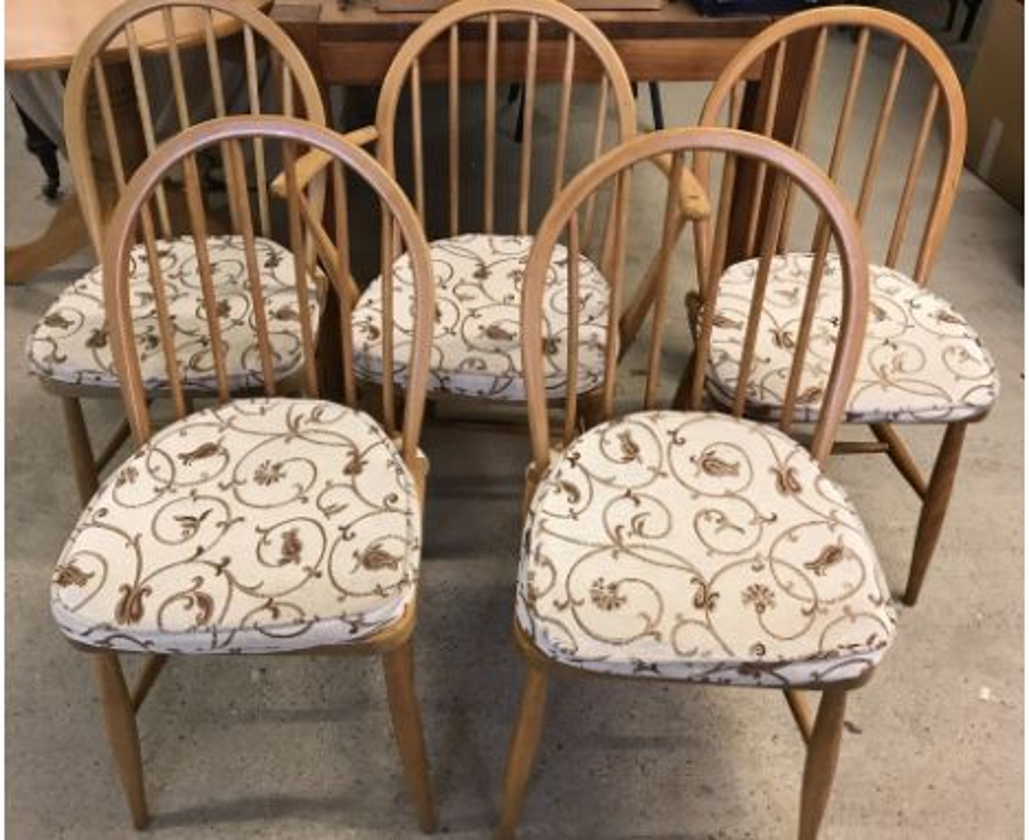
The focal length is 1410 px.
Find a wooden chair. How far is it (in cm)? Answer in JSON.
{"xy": [249, 467], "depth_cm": 169.2}
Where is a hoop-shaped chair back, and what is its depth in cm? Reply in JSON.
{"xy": [253, 267], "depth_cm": 168.9}
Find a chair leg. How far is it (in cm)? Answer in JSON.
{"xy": [410, 731], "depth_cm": 169.0}
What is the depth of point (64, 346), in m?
1.903
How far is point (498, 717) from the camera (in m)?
1.946
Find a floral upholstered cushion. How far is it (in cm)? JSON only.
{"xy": [698, 557], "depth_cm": 158.9}
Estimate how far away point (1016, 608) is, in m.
2.112
